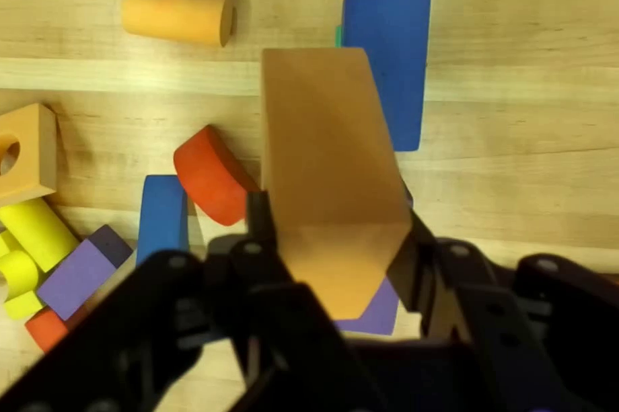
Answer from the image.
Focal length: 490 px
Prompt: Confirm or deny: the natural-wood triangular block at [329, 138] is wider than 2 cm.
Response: yep

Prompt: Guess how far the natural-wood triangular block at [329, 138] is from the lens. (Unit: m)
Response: It's 0.15 m away.

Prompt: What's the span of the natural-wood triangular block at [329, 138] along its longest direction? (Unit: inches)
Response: 4 in, roughly.

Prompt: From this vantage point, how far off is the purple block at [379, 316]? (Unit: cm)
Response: It's roughly 25 cm from the lens.

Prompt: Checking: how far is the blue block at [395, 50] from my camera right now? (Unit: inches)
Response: 9 in or so.

